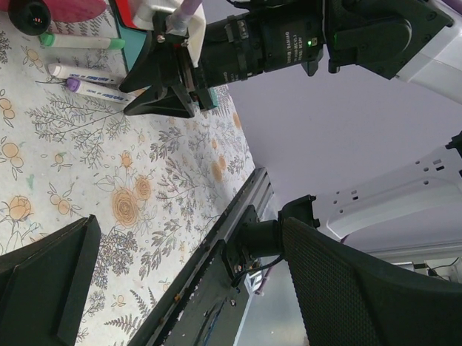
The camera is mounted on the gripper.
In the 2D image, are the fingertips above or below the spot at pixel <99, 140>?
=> below
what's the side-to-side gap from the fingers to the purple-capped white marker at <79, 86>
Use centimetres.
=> left: 10.6
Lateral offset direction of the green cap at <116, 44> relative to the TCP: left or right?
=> left
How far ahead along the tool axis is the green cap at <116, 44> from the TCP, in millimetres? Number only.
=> 281
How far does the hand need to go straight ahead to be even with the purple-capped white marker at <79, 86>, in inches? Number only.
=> 7.1
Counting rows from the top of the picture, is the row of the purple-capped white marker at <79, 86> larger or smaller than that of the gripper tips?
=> smaller
